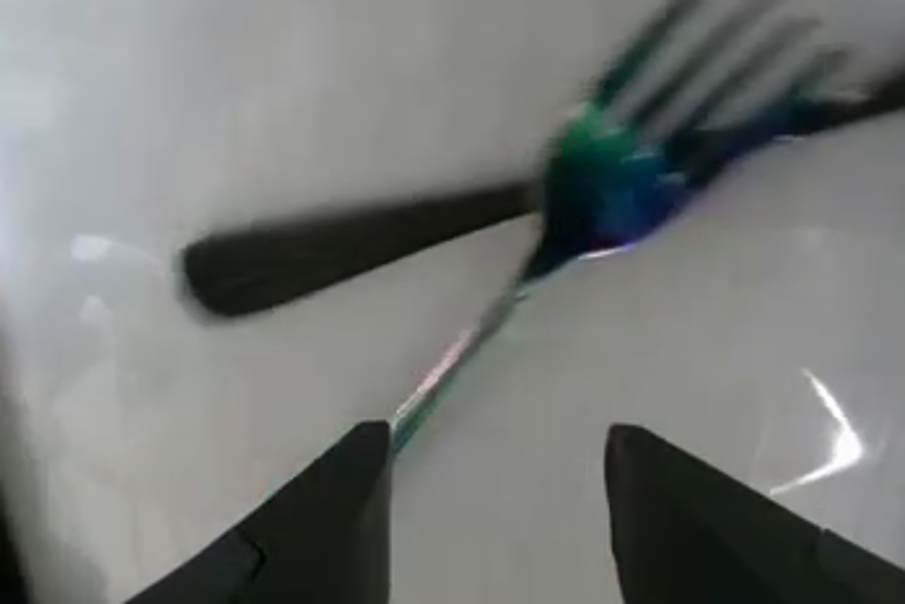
Q: I'd like the distance from the camera to the dark fork located at column 678, row 149. I need it in inches. Leave out the unit.
A: 5.3
Q: I'd like the distance from the camera to the blue-teal fork located at column 587, row 200. I need it in inches. Leave out the unit.
A: 5.6
Q: In order to align with the dark fork located at column 678, row 149, should the arm translate left or right?
A: right
